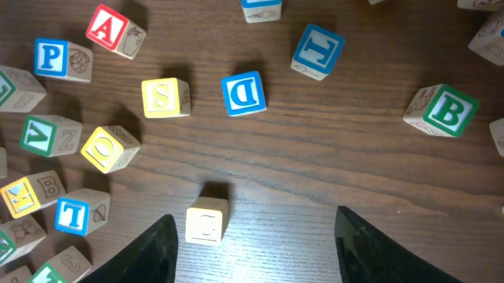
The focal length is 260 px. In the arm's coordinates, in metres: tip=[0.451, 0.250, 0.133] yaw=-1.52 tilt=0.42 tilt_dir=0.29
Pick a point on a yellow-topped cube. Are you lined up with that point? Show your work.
Yellow-topped cube: pixel (165, 91)
Going straight down, the gripper lands at: (265, 176)
Gap right in the image ~ -0.079 m
Gap up in the image ~ 0.072 m
Image right, in the arm's axes = (cos(yaw), sin(yaw)) = (cos(-1.52), sin(-1.52)) = (0.051, -0.999)
Image up, in the arm's axes = (-sin(yaw), cos(yaw)) = (0.999, 0.051)
Move = gap right * image right + gap up * image up = -0.079 * (0.051, -0.999) + 0.072 * (0.999, 0.051) = (0.068, 0.083) m
Goal = tip + move = (0.451, 0.250) + (0.068, 0.083) = (0.519, 0.333) m
Distance to move = sqrt(0.068**2 + 0.083**2) = 0.107 m
Lined up (within 0.02 m)? 0.107 >= 0.02, so no
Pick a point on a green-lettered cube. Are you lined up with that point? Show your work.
Green-lettered cube: pixel (442, 110)
Going straight down, the gripper lands at: (265, 176)
Gap right in the image ~ 0.130 m
Gap up in the image ~ 0.056 m
Image right, in the arm's axes = (cos(yaw), sin(yaw)) = (cos(-1.52), sin(-1.52)) = (0.051, -0.999)
Image up, in the arm's axes = (-sin(yaw), cos(yaw)) = (0.999, 0.051)
Move = gap right * image right + gap up * image up = 0.130 * (0.051, -0.999) + 0.056 * (0.999, 0.051) = (0.063, -0.127) m
Goal = tip + move = (0.451, 0.250) + (0.063, -0.127) = (0.514, 0.123) m
Distance to move = sqrt(0.063**2 + (-0.127)**2) = 0.142 m
Lined up (within 0.02 m)? 0.142 >= 0.02, so no
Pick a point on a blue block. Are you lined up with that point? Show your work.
Blue block: pixel (242, 86)
Going straight down, the gripper lands at: (265, 176)
Gap right in the image ~ -0.017 m
Gap up in the image ~ 0.076 m
Image right, in the arm's axes = (cos(yaw), sin(yaw)) = (cos(-1.52), sin(-1.52)) = (0.051, -0.999)
Image up, in the arm's axes = (-sin(yaw), cos(yaw)) = (0.999, 0.051)
Move = gap right * image right + gap up * image up = -0.017 * (0.051, -0.999) + 0.076 * (0.999, 0.051) = (0.075, 0.021) m
Goal = tip + move = (0.451, 0.250) + (0.075, 0.021) = (0.526, 0.271) m
Distance to move = sqrt(0.075**2 + 0.021**2) = 0.078 m
Lined up (within 0.02 m)? 0.078 >= 0.02, so no
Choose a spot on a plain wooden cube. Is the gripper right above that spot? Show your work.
Plain wooden cube: pixel (24, 93)
Going straight down, the gripper lands at: (265, 176)
Gap right in the image ~ -0.214 m
Gap up in the image ~ 0.073 m
Image right, in the arm's axes = (cos(yaw), sin(yaw)) = (cos(-1.52), sin(-1.52)) = (0.051, -0.999)
Image up, in the arm's axes = (-sin(yaw), cos(yaw)) = (0.999, 0.051)
Move = gap right * image right + gap up * image up = -0.214 * (0.051, -0.999) + 0.073 * (0.999, 0.051) = (0.062, 0.218) m
Goal = tip + move = (0.451, 0.250) + (0.062, 0.218) = (0.513, 0.468) m
Distance to move = sqrt(0.062**2 + 0.218**2) = 0.227 m
Lined up (within 0.02 m)? 0.227 >= 0.02, so no
